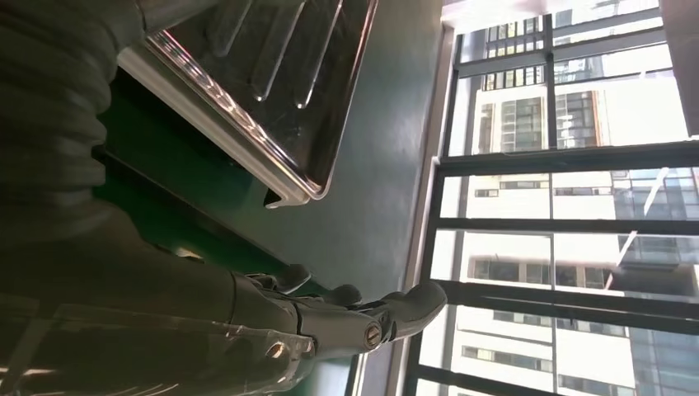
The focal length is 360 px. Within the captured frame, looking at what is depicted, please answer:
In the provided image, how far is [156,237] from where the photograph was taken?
0.302m

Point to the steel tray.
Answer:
(248, 82)

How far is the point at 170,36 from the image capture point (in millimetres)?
193
